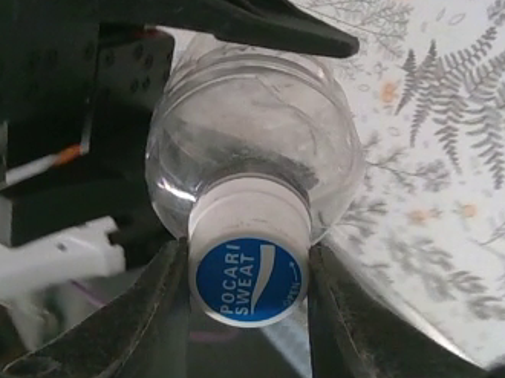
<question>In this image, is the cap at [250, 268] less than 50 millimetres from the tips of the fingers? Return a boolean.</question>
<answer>true</answer>
